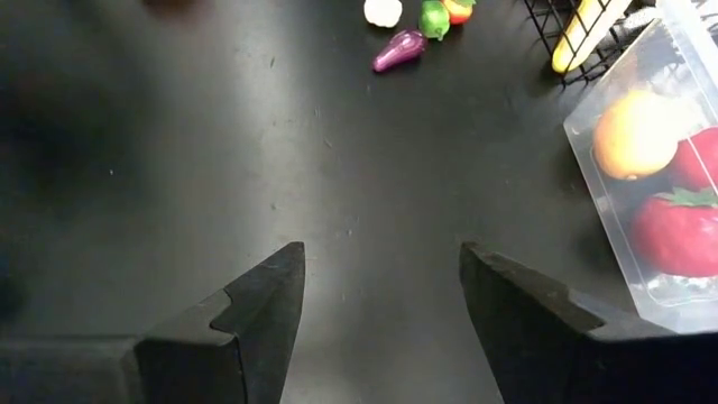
Measured from the camera, the spot at (x=471, y=223) is 32 centimetres away.
The extra depth of the spot at (x=165, y=31) over the spot at (x=675, y=39) is 16 centimetres.
From where the picture was taken, the spot at (x=292, y=386) is about 27 centimetres away.
